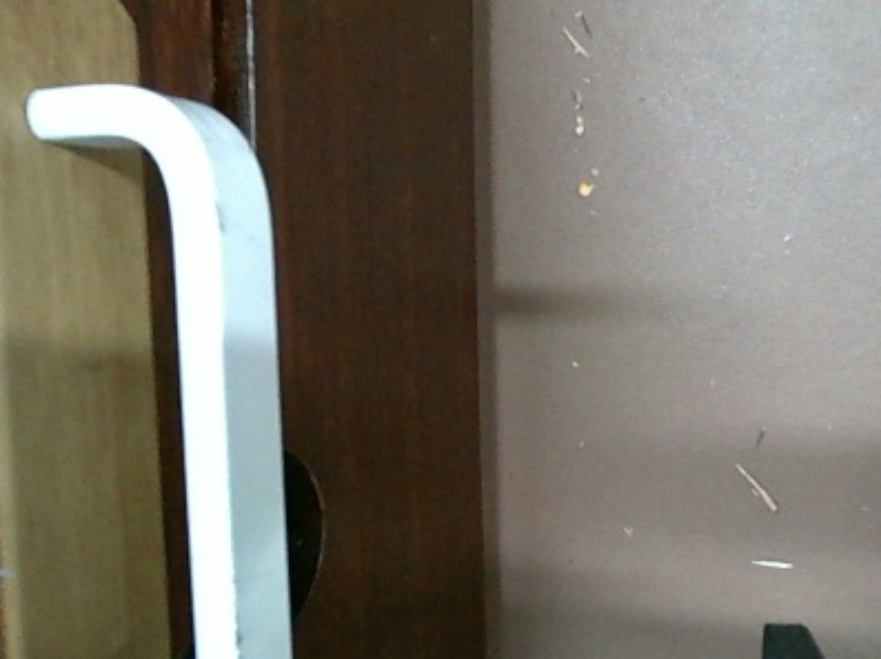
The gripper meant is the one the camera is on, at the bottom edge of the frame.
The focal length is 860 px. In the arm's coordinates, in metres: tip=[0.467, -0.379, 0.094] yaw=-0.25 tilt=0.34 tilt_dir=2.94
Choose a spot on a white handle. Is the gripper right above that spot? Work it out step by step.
White handle: at (200, 154)
Going straight down, the gripper lands at: (646, 489)
Offset right in the image ~ -0.023 m
Offset up in the image ~ 0.090 m
Image right, in the arm's axes = (cos(yaw), sin(yaw)) = (cos(-0.25), sin(-0.25)) = (0.969, -0.247)
Image up, in the arm's axes = (-sin(yaw), cos(yaw)) = (0.247, 0.969)
Move = offset right * image right + offset up * image up = -0.023 * (0.969, -0.247) + 0.090 * (0.247, 0.969) = (0.000, 0.093) m
Target = tip + move = (0.467, -0.379) + (0.000, 0.093) = (0.467, -0.286) m
Length of the move = sqrt(0.000**2 + 0.093**2) = 0.093 m
Lined up (within 0.02 m)? 0.093 >= 0.02, so no
